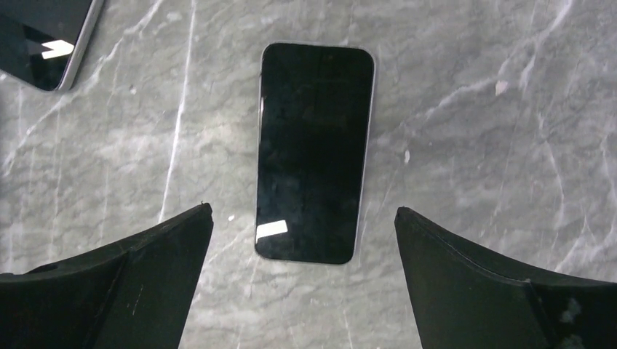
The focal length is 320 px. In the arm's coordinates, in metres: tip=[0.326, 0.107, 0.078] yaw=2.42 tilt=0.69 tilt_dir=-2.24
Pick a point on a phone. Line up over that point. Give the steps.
Phone: at (318, 78)
Where the gripper would land: (309, 184)
Gap right in the picture: about 0.006 m
Gap up in the picture: about 0.068 m
Picture right, in the arm's axes = (cos(yaw), sin(yaw)) = (cos(2.42), sin(2.42)) = (-0.751, 0.661)
Picture up, in the arm's axes = (-sin(yaw), cos(yaw)) = (-0.661, -0.751)
Move = gap right * picture right + gap up * picture up = 0.006 * (-0.751, 0.661) + 0.068 * (-0.661, -0.751) = (-0.049, -0.047) m
New position = tip + move = (0.326, 0.107) + (-0.049, -0.047) = (0.277, 0.060) m
Length of the move = sqrt((-0.049)^2 + (-0.047)^2) = 0.068 m
Already lined up (within 0.02 m)? 0.068 >= 0.02, so no
